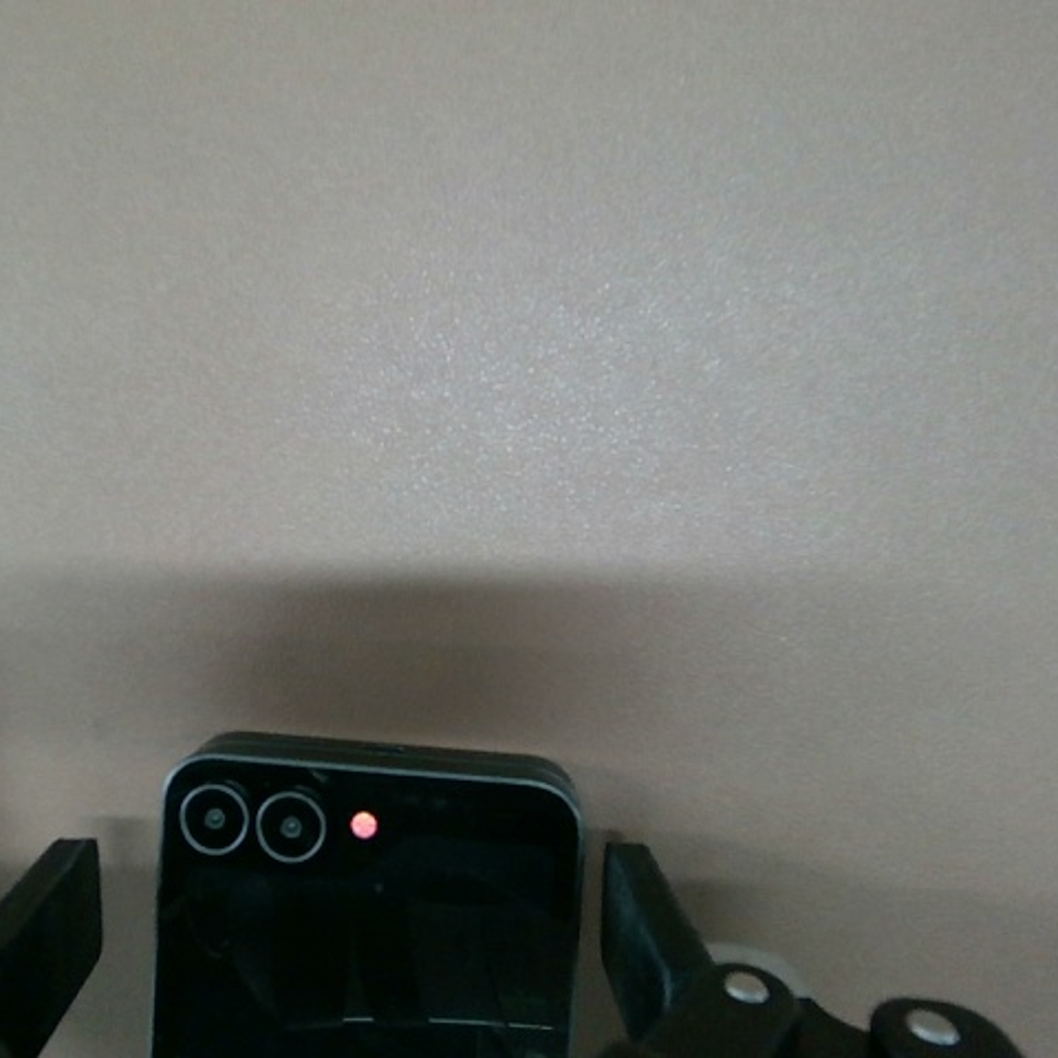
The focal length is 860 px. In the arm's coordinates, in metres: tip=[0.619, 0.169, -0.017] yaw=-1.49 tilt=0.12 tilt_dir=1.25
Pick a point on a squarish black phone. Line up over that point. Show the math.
Squarish black phone: at (369, 904)
Going straight down, the gripper lands at: (354, 861)
Gap right in the image ≈ 0.006 m
Gap up in the image ≈ 0.003 m
Image right, in the arm's axes = (cos(yaw), sin(yaw)) = (cos(-1.49), sin(-1.49)) = (0.081, -0.997)
Image up, in the arm's axes = (-sin(yaw), cos(yaw)) = (0.997, 0.081)
Move = gap right * image right + gap up * image up = 0.006 * (0.081, -0.997) + 0.003 * (0.997, 0.081) = (0.003, -0.006) m
New position = tip + move = (0.619, 0.169) + (0.003, -0.006) = (0.622, 0.163) m
Distance to move = sqrt(0.003^2 + (-0.006)^2) = 0.007 m
Lined up to begin with (within 0.02 m)? 0.007 < 0.02, so yes
